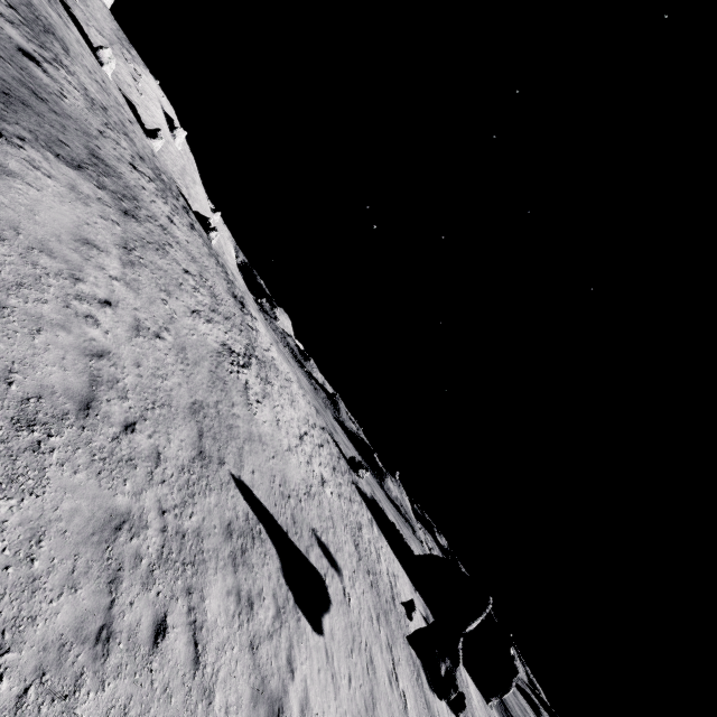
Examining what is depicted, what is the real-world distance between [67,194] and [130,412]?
7.45 meters

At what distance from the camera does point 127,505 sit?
7.03 meters

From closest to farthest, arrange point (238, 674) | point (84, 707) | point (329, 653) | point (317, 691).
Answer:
point (84, 707) → point (238, 674) → point (317, 691) → point (329, 653)

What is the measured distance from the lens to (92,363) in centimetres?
814

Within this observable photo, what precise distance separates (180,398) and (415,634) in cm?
1493

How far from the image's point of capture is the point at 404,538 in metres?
52.6

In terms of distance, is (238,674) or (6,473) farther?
(238,674)

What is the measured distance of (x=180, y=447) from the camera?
9.98 m

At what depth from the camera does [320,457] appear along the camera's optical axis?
1032 inches

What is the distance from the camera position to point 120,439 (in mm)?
7805

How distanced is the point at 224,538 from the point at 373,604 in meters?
14.7

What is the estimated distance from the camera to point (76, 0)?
46.5 metres

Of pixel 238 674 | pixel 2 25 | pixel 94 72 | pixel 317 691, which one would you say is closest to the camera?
pixel 238 674

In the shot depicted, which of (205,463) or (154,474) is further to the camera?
(205,463)

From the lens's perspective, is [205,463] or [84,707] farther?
[205,463]

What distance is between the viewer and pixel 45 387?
6.62 m

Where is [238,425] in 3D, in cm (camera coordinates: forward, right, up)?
(1466, -492, -273)

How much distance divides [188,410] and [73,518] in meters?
5.81

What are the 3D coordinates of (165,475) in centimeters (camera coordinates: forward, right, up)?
(868, -468, -283)

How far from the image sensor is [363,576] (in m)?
21.3

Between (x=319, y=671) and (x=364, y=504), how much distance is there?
22.8 m

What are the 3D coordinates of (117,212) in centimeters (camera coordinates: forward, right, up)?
(1352, -911, 552)

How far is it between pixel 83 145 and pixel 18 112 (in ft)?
11.7
